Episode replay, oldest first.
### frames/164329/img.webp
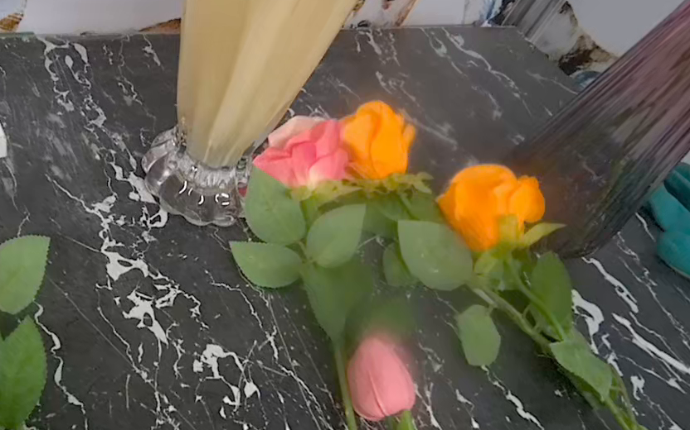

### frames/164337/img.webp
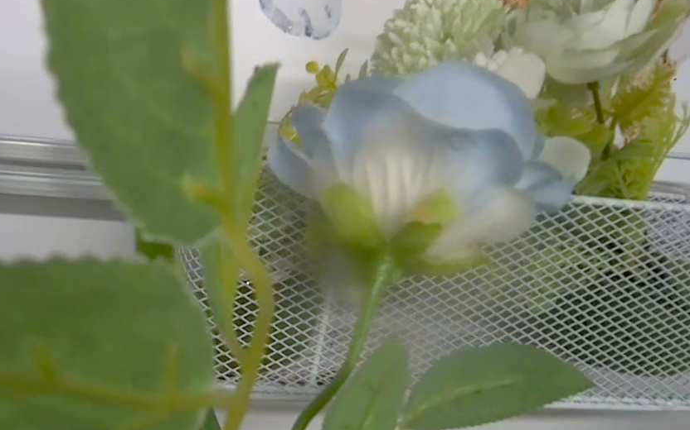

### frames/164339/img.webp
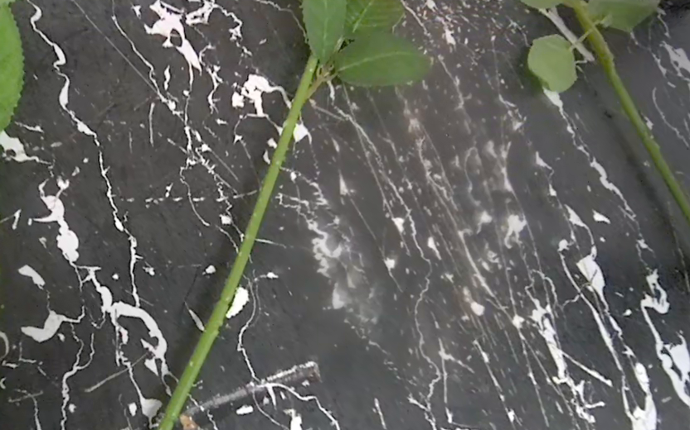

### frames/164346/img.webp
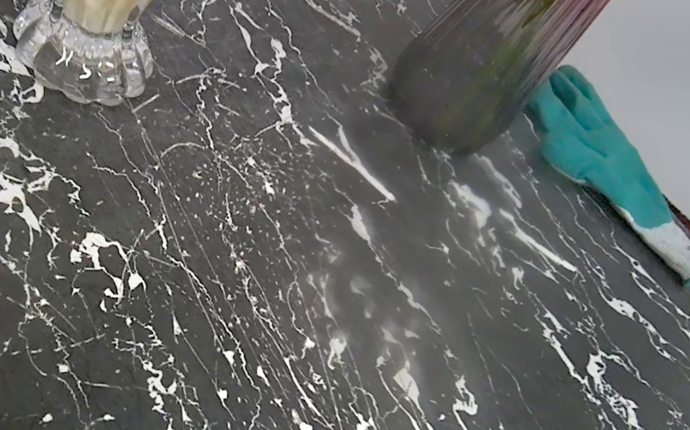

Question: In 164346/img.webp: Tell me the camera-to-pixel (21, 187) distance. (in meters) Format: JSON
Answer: {"result_m": 0.272}

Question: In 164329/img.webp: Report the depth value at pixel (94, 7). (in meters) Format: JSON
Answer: {"result_m": 0.500}

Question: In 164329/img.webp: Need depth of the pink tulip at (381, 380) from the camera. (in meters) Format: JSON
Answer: {"result_m": 0.331}

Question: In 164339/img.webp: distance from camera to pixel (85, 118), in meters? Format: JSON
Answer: {"result_m": 0.232}

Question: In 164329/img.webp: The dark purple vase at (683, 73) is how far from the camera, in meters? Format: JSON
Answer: {"result_m": 0.463}

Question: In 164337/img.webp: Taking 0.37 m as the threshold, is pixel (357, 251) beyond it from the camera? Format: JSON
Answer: {"result": false}

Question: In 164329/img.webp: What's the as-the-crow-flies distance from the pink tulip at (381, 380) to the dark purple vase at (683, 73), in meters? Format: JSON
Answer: {"result_m": 0.283}

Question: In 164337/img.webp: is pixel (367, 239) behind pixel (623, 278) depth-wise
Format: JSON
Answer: {"result": false}

